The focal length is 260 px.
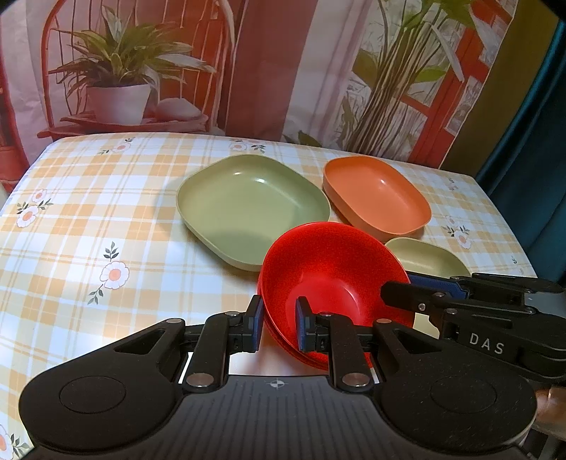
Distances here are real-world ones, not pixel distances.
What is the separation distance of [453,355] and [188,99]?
505 mm

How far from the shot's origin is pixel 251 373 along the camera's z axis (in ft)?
0.622

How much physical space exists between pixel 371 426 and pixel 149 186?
1.063ft

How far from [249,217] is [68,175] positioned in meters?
0.272

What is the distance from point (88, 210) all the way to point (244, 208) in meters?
0.190

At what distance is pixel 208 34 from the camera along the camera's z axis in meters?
0.319

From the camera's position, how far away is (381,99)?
425mm

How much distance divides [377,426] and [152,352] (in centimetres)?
6.5

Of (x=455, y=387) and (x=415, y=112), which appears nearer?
(x=455, y=387)

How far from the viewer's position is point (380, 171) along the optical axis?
1.240ft

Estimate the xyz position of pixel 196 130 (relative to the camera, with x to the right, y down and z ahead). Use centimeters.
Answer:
(-15.8, -21.1, 46.9)

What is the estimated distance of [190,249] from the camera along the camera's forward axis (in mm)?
251

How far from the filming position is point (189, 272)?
0.774ft

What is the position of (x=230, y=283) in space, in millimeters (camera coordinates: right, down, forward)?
(-43, 40, 238)

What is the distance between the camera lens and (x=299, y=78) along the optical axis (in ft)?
1.313

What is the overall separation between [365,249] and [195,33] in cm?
40.9

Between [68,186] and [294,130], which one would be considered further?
[294,130]

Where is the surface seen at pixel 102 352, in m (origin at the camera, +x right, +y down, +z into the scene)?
(-0.054, 0.035, 0.063)

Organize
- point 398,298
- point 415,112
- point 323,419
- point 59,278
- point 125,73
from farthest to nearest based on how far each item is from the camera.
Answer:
point 415,112, point 125,73, point 59,278, point 398,298, point 323,419

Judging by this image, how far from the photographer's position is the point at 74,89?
1.100 ft

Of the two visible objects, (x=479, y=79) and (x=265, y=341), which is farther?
(x=479, y=79)

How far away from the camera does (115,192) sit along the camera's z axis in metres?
0.277

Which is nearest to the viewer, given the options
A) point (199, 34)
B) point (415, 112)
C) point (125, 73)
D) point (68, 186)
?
point (68, 186)
